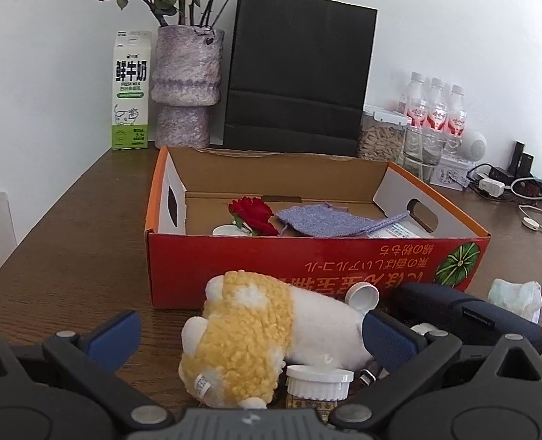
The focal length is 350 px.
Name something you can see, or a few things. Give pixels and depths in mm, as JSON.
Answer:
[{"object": "plush", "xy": [255, 335], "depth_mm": 179}]

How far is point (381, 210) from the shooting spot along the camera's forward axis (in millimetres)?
510

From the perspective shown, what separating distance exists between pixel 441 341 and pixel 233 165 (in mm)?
395

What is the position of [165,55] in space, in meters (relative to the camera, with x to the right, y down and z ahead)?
(-0.183, -0.293, 0.549)

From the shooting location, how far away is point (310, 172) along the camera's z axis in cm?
48.4

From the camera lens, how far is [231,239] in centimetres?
24.3

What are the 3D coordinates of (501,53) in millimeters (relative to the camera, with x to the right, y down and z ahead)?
(615, -441, 696)

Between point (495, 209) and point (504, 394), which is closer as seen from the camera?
point (504, 394)

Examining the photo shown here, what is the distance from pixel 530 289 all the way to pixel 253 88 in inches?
20.99

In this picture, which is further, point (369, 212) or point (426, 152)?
point (426, 152)

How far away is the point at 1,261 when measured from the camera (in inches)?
31.57

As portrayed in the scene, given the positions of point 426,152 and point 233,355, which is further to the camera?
point 426,152

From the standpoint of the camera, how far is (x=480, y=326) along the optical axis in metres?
0.20

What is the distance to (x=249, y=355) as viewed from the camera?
166 mm

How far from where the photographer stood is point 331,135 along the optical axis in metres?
0.65

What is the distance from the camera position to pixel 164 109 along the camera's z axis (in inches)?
23.74

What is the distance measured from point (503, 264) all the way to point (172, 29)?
64.9cm

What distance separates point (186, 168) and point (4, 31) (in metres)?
0.64
